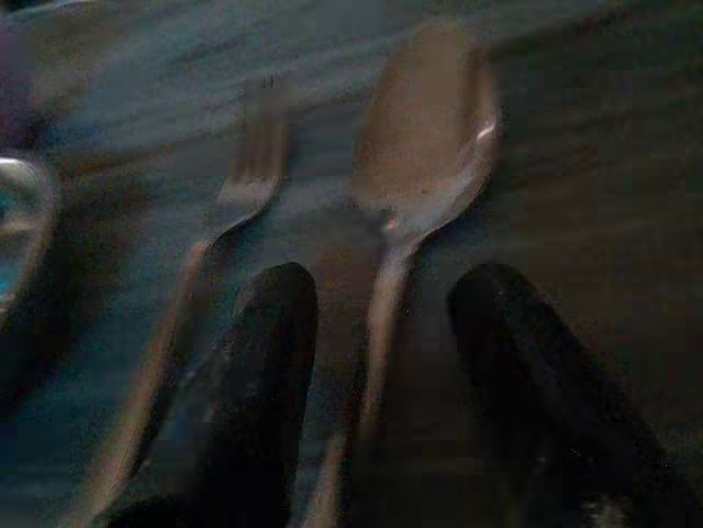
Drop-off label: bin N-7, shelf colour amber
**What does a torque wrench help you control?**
It helps you control how tightly a bolt or nut is turned.

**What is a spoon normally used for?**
It is normally used for scooping, stirring or eating food.

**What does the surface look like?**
A dark, streaky, wood-like surface

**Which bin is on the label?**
The label gives bin N-7.

**I need to know: is the spoon at (424,133) nearer the camera than the fork at (247,165) is? (Y/N)**
Y

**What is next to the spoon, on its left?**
A fork is lying to the left of the spoon.

